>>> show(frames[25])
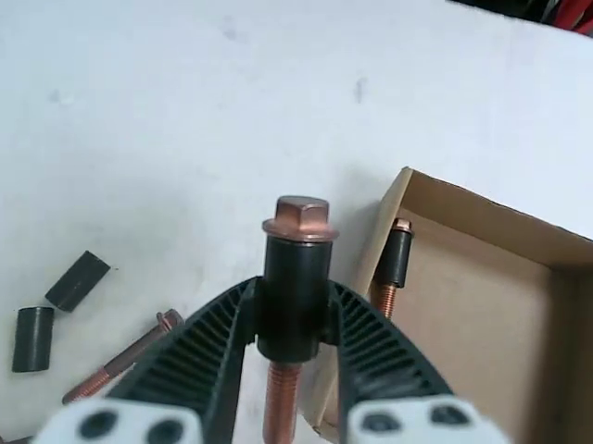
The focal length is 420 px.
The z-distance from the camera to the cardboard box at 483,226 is 27 centimetres.
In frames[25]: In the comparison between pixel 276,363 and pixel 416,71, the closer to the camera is pixel 276,363.
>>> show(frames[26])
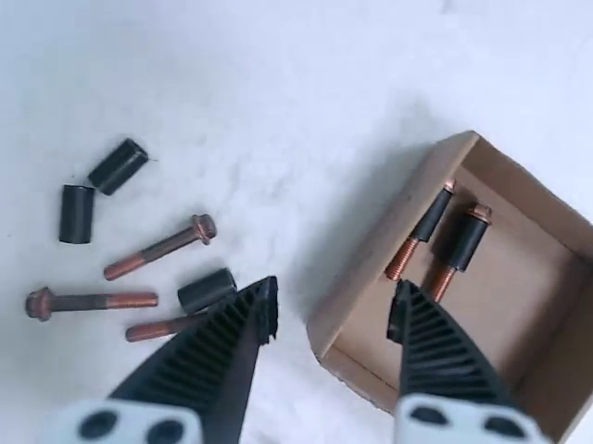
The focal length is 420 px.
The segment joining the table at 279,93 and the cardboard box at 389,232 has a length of 11 centimetres.
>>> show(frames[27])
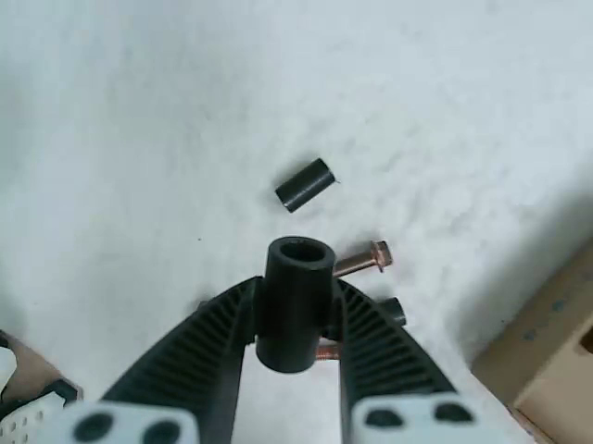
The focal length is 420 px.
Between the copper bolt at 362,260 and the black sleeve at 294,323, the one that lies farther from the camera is the copper bolt.
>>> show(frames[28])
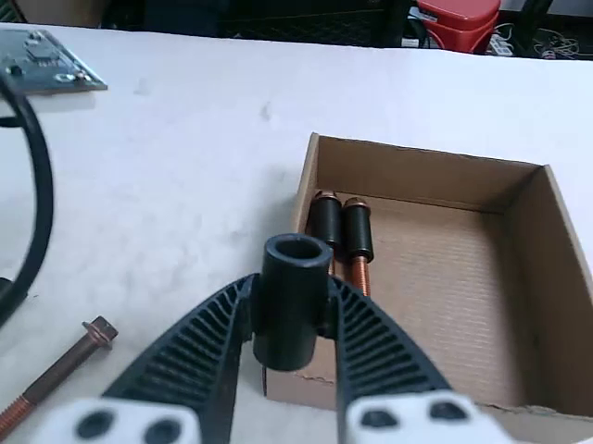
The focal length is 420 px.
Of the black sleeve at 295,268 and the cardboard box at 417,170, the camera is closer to the black sleeve.
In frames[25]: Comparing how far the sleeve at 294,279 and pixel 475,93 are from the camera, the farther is pixel 475,93.
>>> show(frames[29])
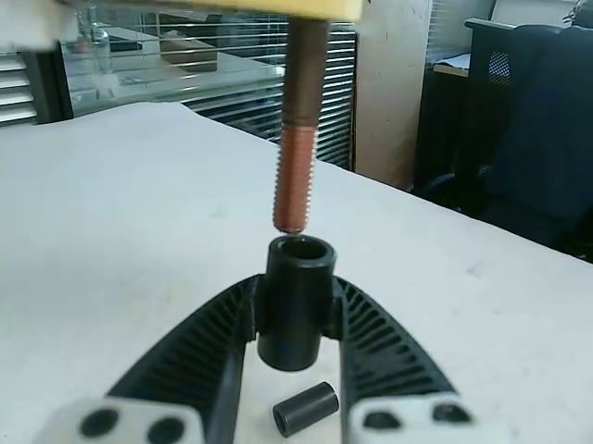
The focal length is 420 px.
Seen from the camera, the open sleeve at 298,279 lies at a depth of 12 centimetres.
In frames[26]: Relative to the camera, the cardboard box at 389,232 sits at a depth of 24 centimetres.
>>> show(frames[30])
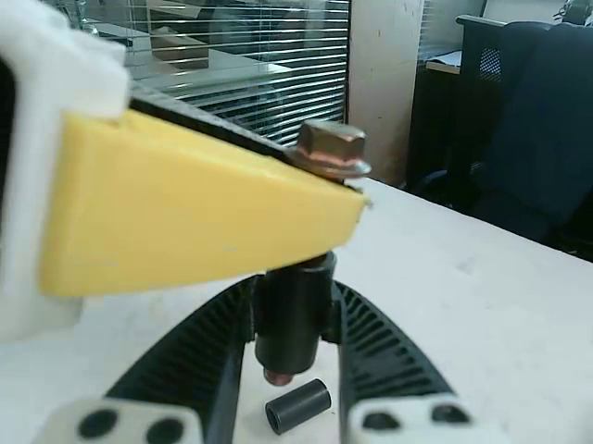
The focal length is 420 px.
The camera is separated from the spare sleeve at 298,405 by 23 centimetres.
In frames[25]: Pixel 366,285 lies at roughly 22 centimetres from the camera.
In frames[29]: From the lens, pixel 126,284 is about 33 centimetres away.
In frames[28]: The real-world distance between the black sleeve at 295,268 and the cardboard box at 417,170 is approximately 19 centimetres.
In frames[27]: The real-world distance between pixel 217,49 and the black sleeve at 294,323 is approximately 20 centimetres.
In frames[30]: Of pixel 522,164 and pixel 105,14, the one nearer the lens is pixel 522,164.
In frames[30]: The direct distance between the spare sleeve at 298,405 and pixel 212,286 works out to 14 centimetres.
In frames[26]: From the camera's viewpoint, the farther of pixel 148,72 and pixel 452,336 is pixel 148,72.
